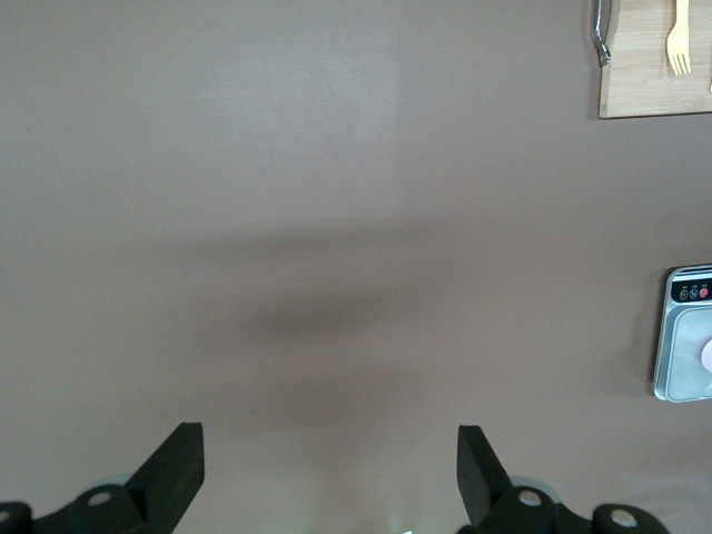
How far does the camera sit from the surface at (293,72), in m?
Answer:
0.478 m
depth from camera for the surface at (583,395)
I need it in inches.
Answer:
24.8 in
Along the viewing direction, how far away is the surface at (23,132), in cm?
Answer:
46.5 cm
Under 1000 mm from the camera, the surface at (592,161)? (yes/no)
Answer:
yes
